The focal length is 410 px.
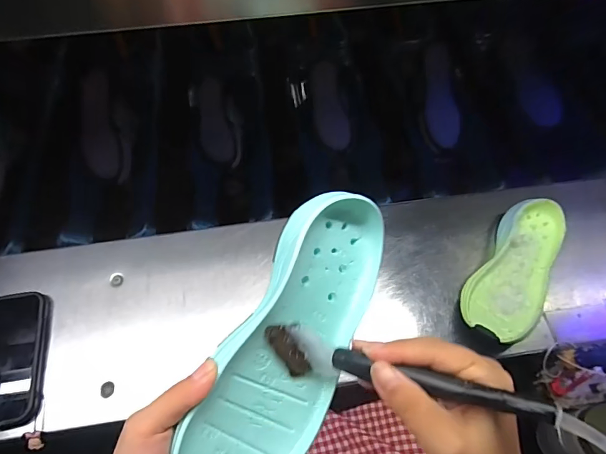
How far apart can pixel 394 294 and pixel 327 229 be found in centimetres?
28.1

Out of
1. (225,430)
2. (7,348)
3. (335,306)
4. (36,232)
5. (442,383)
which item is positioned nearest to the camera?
(442,383)

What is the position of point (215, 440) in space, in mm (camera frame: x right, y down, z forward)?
(-55, 133, 252)

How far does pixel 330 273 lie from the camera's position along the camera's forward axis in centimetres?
30.6

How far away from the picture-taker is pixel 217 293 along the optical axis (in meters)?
0.533

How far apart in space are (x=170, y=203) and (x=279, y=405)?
455 mm

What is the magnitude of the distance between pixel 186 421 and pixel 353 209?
7.10 inches

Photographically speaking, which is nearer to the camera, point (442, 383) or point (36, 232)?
point (442, 383)

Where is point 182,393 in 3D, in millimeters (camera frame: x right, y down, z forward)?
(-71, 98, 238)

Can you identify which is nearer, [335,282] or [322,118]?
[335,282]

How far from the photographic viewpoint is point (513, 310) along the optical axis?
1.671 feet

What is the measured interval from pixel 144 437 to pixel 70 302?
37.2 centimetres

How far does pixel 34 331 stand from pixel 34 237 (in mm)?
180

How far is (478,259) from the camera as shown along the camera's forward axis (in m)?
0.563

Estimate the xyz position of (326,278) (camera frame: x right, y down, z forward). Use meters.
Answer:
(0.017, 0.038, 0.304)

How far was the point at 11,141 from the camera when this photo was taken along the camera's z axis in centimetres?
68.3

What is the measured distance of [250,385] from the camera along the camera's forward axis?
269 millimetres

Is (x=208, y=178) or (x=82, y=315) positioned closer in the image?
(x=82, y=315)

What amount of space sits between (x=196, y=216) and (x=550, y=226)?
520mm

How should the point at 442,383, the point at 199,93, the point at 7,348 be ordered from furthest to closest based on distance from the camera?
the point at 199,93 → the point at 7,348 → the point at 442,383

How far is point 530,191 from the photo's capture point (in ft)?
2.041

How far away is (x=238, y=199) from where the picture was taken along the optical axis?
0.755 m

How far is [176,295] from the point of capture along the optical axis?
53.9 cm
